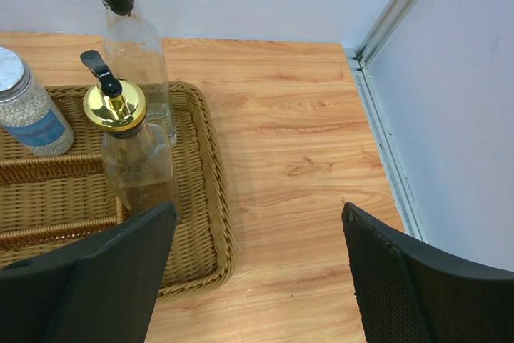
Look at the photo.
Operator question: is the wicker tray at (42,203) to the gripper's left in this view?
Yes

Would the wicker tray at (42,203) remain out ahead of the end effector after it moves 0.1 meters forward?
Yes

